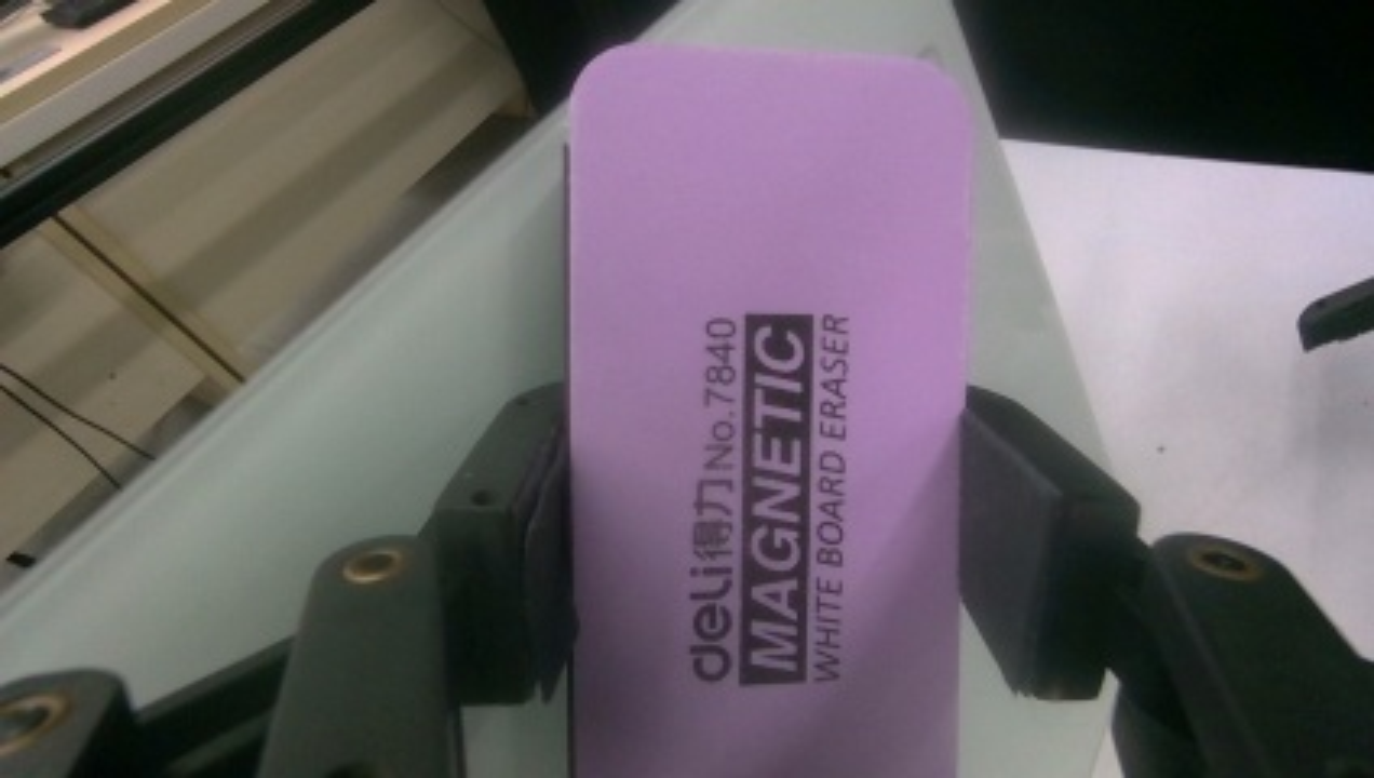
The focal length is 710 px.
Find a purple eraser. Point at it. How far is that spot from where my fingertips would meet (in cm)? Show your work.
Where the fingertips would meet: at (747, 436), depth: about 11.4 cm
Purple eraser: at (769, 170), depth: about 8.3 cm
Ahead = object depth - fingertip depth = 8.3 - 11.4 = -3.1 cm
Right of the fingertips: about 0.0 cm
Down from the fingertips: about -3.3 cm
Total distance = sqrt(ahead^2 + right^2 + down^2) = sqrt((-3.1)^2 + 0.0^2 + (-3.3)^2) = 4.5 cm
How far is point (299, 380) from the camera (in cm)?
9.0
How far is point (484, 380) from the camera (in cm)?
9.4
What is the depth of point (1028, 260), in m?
0.205
